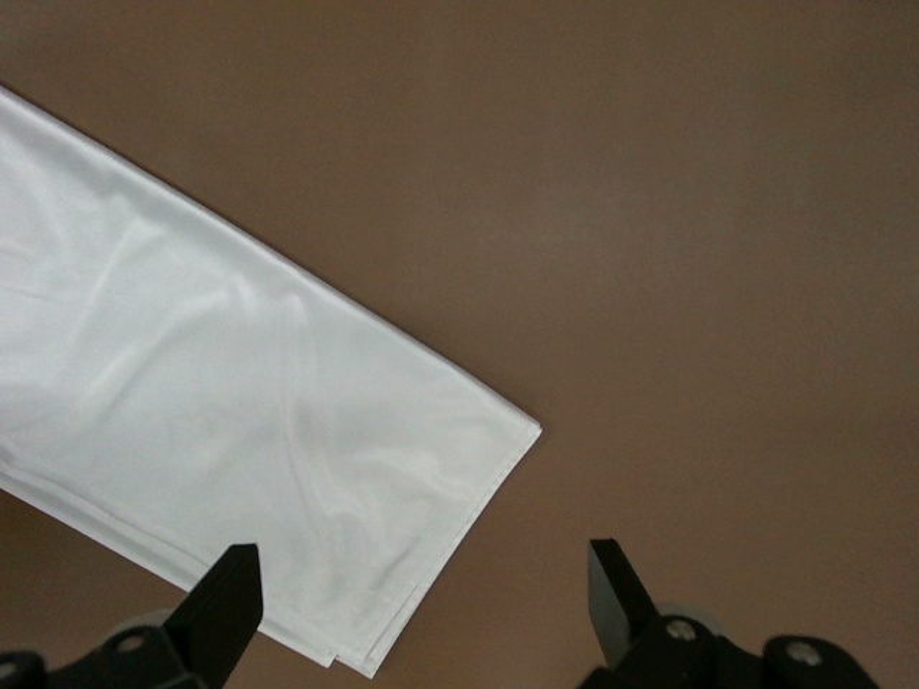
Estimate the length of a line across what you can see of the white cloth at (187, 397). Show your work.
Physical span: about 35.5 cm
Edges: (101, 542), (274, 254)
Span in pixels = sqrt((274 - 101)^2 + (542 - 254)^2) = 336 px
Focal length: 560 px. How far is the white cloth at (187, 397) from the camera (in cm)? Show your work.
Distance = focal length * physical span / span in pixels = 560 * 35.5 / 336 = 59.2 cm
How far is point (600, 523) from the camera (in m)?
0.58
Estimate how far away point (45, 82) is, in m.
0.53
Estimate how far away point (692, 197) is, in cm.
54.3
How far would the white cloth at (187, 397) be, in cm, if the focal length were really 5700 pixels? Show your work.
Distance = focal length * physical span / span in pixels = 5700 * 35.5 / 336 = 602.2 cm
